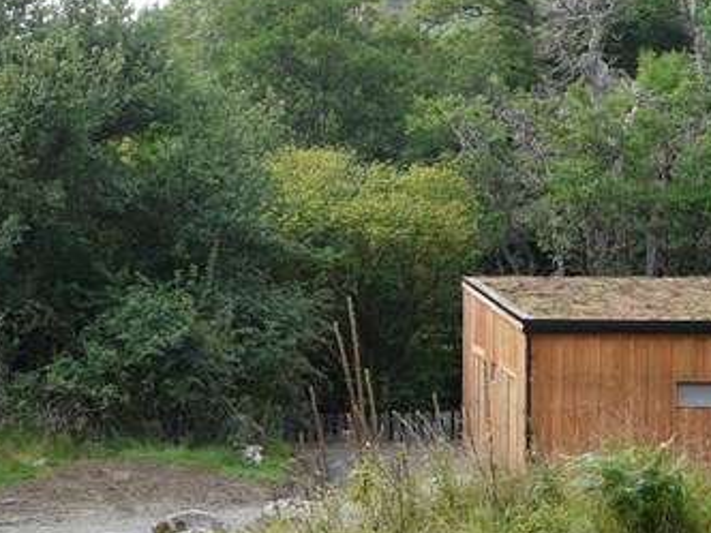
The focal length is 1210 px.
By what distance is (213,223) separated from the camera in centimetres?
2106

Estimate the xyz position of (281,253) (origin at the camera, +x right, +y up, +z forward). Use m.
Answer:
(-1.37, 0.24, 22.39)

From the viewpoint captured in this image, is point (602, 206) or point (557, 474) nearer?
point (557, 474)

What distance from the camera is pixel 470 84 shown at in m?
36.6

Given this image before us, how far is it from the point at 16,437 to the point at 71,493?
2596 millimetres

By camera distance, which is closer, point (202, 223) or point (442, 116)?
point (202, 223)

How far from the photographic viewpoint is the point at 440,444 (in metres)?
8.61

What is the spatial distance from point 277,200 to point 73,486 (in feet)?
27.8

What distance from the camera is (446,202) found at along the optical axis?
2645 cm

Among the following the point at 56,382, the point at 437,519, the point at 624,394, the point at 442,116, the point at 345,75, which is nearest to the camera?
the point at 437,519

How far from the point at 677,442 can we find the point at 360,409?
6911 mm

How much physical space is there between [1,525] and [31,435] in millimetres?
3870

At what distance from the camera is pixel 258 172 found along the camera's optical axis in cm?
2199

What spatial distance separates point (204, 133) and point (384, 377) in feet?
23.4

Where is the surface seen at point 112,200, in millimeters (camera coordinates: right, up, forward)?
(-4059, 1107, 20117)

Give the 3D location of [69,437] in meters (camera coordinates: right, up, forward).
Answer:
(-4.38, -2.63, 18.38)

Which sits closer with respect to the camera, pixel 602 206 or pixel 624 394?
pixel 624 394

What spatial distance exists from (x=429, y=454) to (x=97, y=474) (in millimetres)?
9271

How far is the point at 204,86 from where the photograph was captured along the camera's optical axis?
71.3 feet

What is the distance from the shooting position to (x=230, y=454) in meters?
19.0

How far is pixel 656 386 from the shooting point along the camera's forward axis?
14156mm

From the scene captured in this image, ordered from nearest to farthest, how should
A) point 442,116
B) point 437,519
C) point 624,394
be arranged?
point 437,519 < point 624,394 < point 442,116

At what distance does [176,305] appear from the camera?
19343 mm
